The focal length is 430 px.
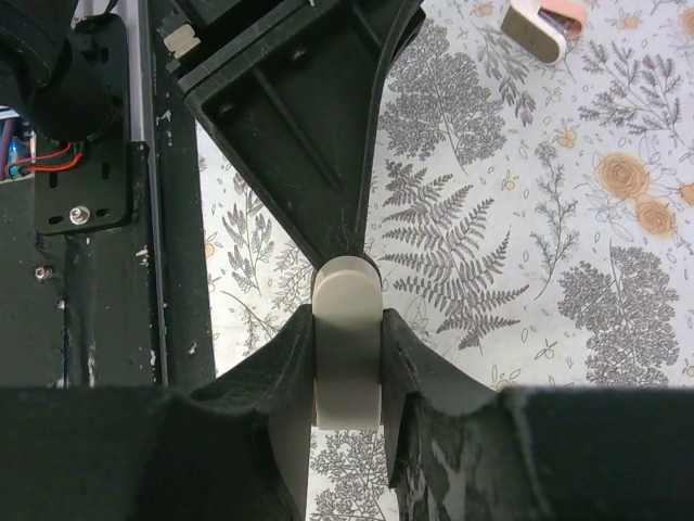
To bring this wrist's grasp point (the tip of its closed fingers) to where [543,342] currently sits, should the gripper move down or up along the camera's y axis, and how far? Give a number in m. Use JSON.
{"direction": "down", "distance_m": 0.036}

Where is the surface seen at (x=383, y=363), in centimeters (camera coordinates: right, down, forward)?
(1.0, 3.0, 13.2)

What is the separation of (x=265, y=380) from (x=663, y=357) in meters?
0.325

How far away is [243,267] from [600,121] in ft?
1.034

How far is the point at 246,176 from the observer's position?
14.2 cm

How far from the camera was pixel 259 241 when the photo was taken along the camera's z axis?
1.053 feet

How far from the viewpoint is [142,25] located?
1.240ft

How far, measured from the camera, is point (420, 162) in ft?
1.115

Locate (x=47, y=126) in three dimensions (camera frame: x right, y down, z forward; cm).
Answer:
(-21.9, -10.0, 30.2)

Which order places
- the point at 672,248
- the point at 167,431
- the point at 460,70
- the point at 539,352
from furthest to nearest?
1. the point at 460,70
2. the point at 672,248
3. the point at 539,352
4. the point at 167,431

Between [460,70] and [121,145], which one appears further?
[460,70]

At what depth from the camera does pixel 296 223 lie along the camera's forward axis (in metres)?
0.150

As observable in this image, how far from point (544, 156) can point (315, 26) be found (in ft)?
0.880

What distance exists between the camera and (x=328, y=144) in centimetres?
14.7

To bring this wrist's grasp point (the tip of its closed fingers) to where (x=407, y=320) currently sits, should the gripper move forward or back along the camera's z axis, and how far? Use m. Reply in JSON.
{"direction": "forward", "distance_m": 0.156}

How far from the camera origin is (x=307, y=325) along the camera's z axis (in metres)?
0.123

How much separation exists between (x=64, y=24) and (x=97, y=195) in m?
0.117

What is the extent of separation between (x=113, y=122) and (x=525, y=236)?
0.337 m

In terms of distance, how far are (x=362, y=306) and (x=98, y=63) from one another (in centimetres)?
36.1

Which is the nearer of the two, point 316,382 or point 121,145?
point 316,382

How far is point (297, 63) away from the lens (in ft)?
0.463

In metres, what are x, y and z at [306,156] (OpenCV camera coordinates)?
(-0.015, -0.037, 0.147)

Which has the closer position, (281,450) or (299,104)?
(281,450)

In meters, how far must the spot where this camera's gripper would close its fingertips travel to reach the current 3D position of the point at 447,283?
0.178

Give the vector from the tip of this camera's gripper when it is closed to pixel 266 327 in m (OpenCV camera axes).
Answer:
(-0.060, 0.026, 0.154)

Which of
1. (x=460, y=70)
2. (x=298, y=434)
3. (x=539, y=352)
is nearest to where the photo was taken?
(x=298, y=434)

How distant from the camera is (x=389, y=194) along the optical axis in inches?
13.06
